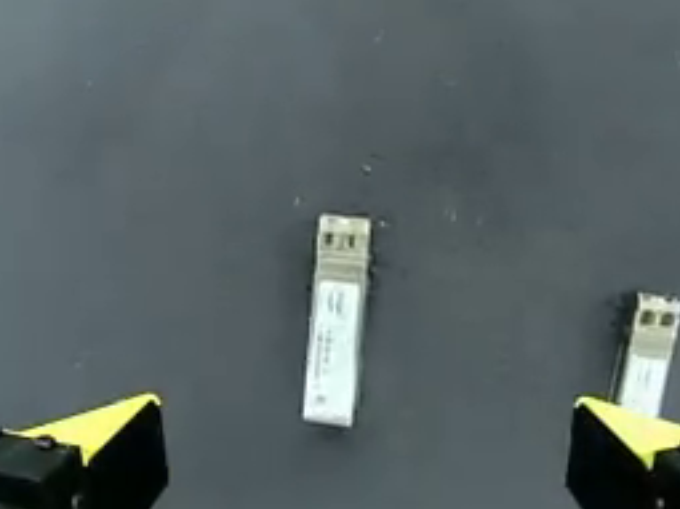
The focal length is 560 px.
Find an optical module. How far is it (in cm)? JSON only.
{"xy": [337, 318], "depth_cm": 15.0}
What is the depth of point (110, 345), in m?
0.163
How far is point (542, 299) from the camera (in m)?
0.149
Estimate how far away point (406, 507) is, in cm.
14.6
